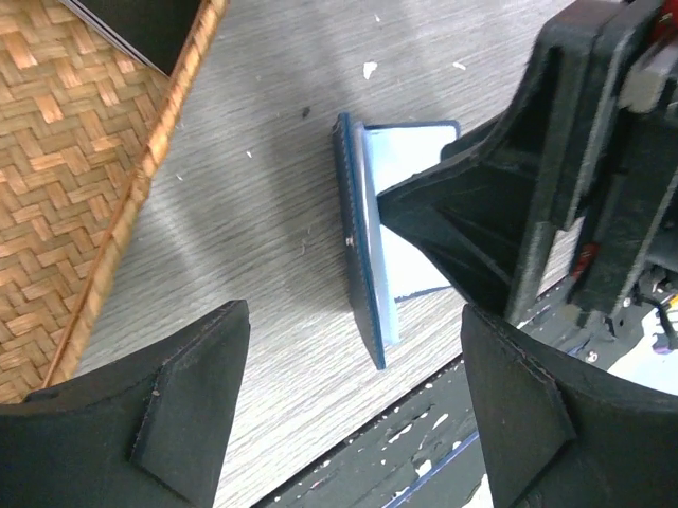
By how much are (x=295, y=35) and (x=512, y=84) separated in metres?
0.154

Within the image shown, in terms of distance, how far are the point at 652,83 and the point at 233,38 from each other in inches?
7.15

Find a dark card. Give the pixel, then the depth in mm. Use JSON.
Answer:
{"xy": [139, 26], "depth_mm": 177}

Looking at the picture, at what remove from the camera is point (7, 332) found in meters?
0.189

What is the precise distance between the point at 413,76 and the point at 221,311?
0.192 meters

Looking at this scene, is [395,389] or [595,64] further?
[395,389]

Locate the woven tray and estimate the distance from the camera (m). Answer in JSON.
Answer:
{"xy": [18, 159], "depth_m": 0.184}

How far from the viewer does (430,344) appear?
29.6 centimetres

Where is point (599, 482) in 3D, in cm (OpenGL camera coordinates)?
(3.7, -3.2, -6.3)

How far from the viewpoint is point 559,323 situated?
35.3 centimetres

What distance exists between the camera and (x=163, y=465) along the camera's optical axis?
3.41 inches

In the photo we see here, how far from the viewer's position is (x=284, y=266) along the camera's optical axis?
242mm

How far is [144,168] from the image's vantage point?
150mm

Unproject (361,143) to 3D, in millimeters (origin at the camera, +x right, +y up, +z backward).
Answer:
(10, 46, -192)

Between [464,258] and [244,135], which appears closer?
[464,258]

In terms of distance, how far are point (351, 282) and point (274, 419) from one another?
8.7 cm

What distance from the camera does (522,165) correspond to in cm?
12.4

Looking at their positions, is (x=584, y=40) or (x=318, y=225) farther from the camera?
(x=318, y=225)

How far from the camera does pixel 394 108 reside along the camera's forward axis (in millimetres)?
260
